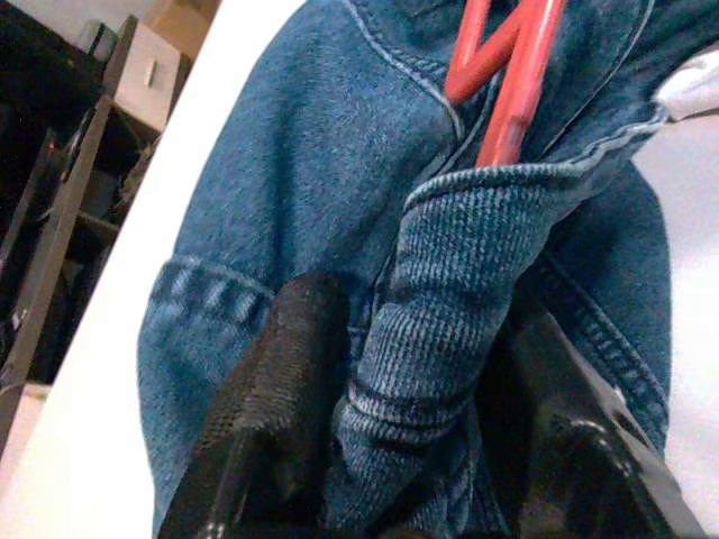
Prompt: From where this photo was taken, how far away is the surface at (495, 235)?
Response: 2.2 inches

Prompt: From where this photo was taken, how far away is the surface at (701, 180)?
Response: 5.2 inches

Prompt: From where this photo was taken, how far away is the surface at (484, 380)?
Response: 2.7 inches

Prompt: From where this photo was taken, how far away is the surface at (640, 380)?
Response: 4.7 inches

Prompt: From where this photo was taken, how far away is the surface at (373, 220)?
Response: 4.1 inches

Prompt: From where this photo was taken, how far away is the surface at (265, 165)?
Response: 4.2 inches

